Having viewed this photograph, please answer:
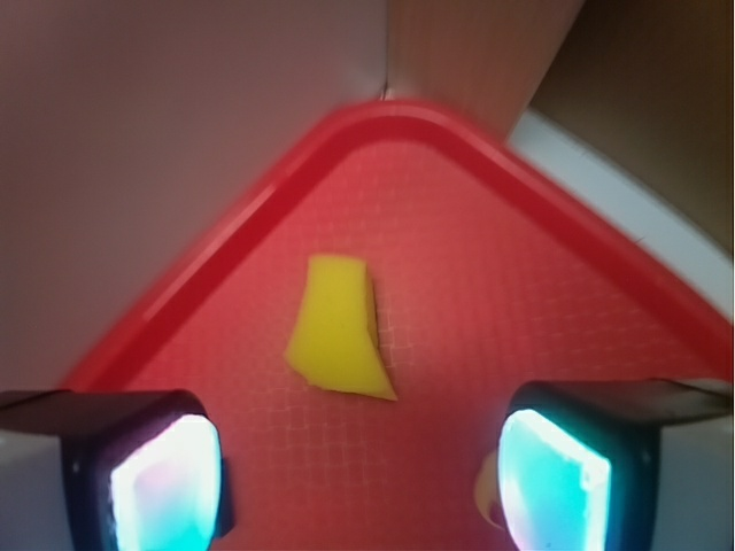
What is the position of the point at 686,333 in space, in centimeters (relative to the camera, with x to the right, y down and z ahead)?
(16.3, 2.5, 16.9)

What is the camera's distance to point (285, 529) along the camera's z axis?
164 millimetres

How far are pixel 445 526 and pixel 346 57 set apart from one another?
0.220 m

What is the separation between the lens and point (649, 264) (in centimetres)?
16.9

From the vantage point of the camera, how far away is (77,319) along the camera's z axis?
16.1 centimetres

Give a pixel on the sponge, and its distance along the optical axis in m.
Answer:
(337,328), 0.165 m

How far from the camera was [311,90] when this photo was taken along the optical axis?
0.576 feet

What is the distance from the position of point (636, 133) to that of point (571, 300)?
98 millimetres

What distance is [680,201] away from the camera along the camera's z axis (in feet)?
0.648

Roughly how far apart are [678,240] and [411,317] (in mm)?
160

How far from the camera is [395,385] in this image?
0.582 feet

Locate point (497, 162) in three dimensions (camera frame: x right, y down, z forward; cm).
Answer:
(7.5, -6.0, 18.8)

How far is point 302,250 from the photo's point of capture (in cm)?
19.7

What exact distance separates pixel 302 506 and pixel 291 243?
12.5cm

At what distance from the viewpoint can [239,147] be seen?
169 millimetres
